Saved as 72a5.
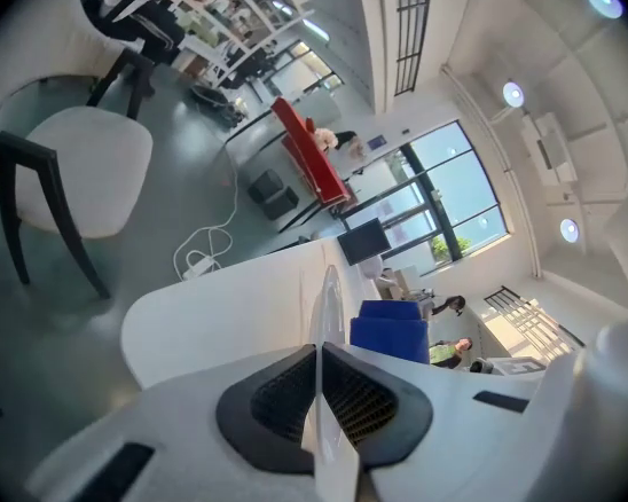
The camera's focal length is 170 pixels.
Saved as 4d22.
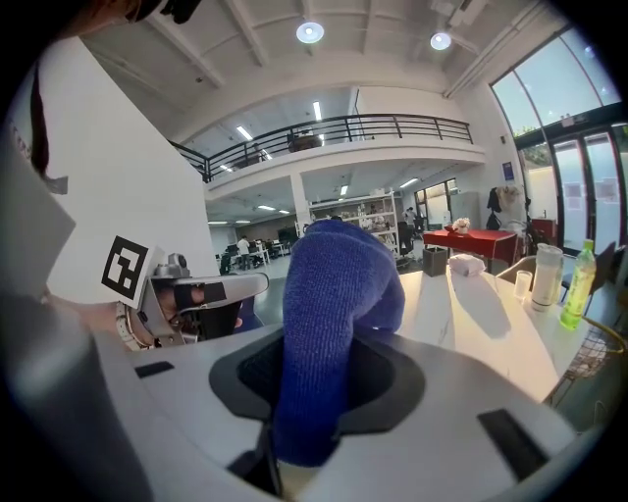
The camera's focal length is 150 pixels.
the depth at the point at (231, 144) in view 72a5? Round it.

About 1.7 meters from the camera.

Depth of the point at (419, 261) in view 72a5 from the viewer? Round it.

It's about 4.4 meters away.

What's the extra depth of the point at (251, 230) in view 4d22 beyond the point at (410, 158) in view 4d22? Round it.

4.9 meters farther.

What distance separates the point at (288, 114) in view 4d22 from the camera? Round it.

It's about 4.4 meters away.

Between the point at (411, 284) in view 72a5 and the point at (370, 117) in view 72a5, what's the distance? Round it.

I'd say 4.4 meters.

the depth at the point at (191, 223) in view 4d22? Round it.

Depth: 1.4 meters.

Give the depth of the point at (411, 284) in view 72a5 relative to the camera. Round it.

It's 3.6 meters away.

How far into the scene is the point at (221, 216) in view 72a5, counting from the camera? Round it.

1.2 meters.

